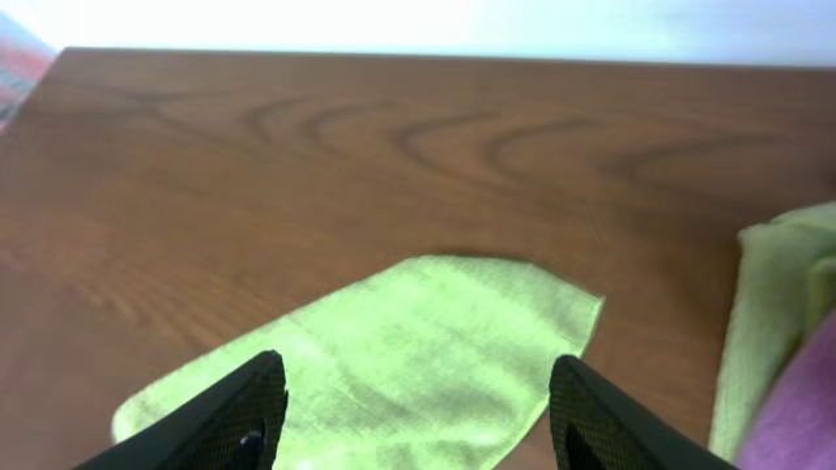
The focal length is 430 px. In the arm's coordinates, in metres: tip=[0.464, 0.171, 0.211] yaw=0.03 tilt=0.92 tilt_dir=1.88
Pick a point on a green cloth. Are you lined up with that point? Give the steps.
Green cloth: pixel (422, 351)
Spot straight below the gripper: (526, 420)
Offset right in the image: about -0.072 m
Offset up in the image: about 0.048 m
Image right, in the arm's axes = (cos(yaw), sin(yaw)) = (cos(0.03), sin(0.03)) = (1.000, 0.030)
Image up, in the arm's axes = (-sin(yaw), cos(yaw)) = (-0.030, 1.000)
Move = offset right * image right + offset up * image up = -0.072 * (1.000, 0.030) + 0.048 * (-0.030, 1.000) = (-0.073, 0.046) m
Goal = tip + move = (0.464, 0.171) + (-0.073, 0.046) = (0.391, 0.217) m
Length of the move = sqrt((-0.073)^2 + 0.046^2) = 0.086 m
Lined up (within 0.02 m)? 0.086 >= 0.02, so no
